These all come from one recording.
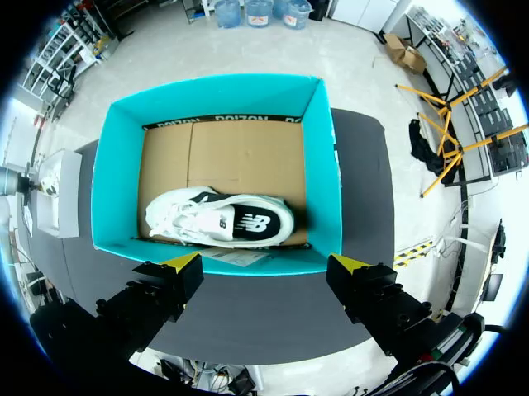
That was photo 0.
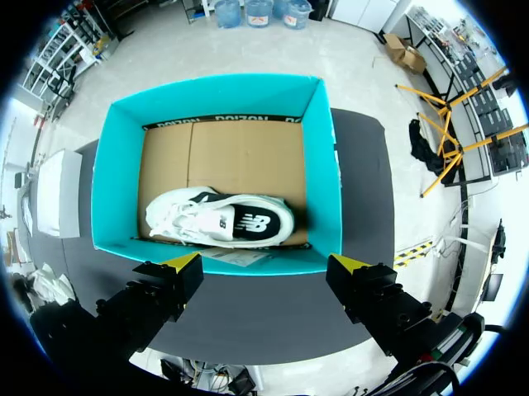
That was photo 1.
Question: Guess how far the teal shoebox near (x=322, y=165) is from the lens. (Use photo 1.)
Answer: 259 mm.

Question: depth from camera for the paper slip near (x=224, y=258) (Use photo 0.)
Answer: 242 mm.

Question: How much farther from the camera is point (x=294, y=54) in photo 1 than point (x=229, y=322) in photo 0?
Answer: 929 mm.

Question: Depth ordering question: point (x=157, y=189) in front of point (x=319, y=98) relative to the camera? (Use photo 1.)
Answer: Nope.

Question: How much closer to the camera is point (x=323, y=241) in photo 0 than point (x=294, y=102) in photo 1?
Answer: 48 mm.

